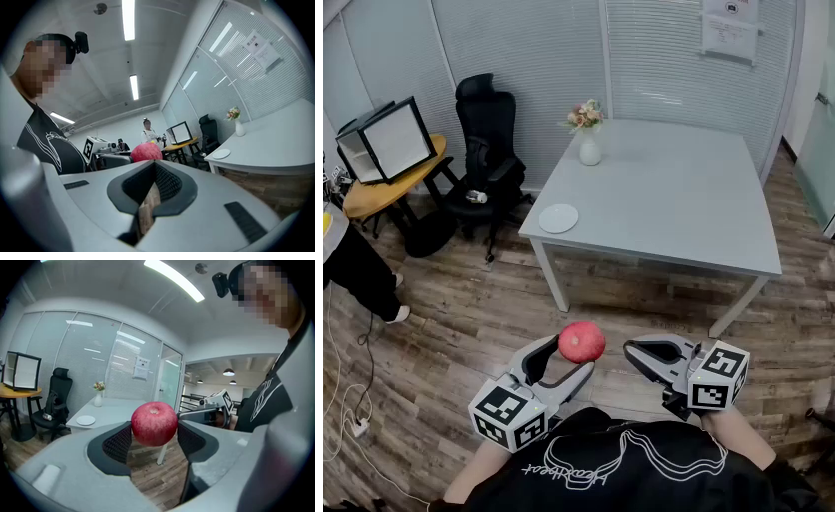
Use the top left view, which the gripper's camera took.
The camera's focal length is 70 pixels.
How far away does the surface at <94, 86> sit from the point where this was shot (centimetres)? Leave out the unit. 249.5
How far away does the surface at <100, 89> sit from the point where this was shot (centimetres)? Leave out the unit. 267.9
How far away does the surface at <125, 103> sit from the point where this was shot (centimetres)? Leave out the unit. 315.0
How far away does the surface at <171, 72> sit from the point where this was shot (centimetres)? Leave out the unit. 216.0
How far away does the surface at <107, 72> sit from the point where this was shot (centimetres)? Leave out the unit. 222.6
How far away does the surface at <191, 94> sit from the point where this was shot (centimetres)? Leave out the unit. 179.9
